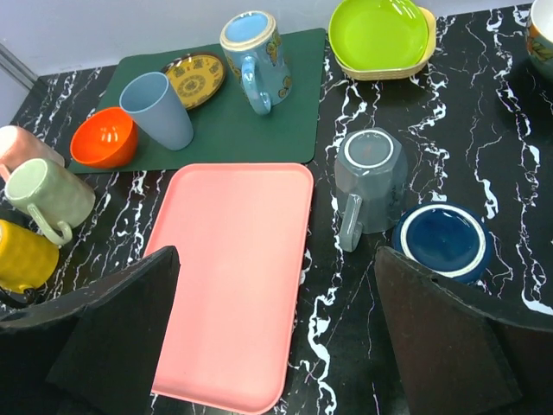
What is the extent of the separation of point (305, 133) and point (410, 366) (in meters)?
0.427

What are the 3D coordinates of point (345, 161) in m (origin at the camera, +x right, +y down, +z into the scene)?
(0.064, -0.049, 0.334)

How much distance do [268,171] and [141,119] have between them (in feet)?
0.630

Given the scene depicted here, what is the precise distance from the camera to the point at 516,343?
6.0cm

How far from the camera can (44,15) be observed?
657 millimetres

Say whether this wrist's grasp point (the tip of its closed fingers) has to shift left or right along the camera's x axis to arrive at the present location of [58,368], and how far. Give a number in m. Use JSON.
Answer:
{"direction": "left", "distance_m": 0.044}

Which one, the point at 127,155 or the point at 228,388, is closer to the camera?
the point at 228,388

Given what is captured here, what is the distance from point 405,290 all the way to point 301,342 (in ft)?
0.927

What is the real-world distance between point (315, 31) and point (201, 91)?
232mm

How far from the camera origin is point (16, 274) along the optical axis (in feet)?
1.515

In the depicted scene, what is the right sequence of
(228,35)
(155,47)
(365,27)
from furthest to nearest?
(155,47) → (365,27) → (228,35)

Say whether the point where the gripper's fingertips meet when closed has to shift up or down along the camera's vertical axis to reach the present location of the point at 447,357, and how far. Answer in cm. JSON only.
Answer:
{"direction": "down", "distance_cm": 1.8}

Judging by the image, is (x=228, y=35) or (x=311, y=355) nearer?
(x=311, y=355)

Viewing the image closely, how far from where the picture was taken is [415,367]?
0.105m

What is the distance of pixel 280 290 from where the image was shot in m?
0.400

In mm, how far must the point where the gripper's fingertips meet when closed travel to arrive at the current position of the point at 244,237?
300

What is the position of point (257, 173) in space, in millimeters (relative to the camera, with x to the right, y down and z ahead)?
(-32, -55, 490)

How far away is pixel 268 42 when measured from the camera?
46.1 cm

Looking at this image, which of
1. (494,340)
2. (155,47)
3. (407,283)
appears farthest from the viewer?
(155,47)

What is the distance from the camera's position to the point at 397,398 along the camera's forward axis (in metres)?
0.323

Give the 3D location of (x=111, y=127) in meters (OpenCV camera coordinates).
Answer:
(-0.281, -0.139, 0.560)

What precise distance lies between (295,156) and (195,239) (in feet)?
0.599

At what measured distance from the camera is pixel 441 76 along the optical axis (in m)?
0.492

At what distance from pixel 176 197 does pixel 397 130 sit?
33.3cm

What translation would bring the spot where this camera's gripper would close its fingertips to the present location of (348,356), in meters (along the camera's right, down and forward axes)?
(0.073, 0.132, 0.202)

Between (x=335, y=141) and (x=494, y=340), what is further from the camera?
(x=335, y=141)

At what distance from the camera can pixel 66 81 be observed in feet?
2.453
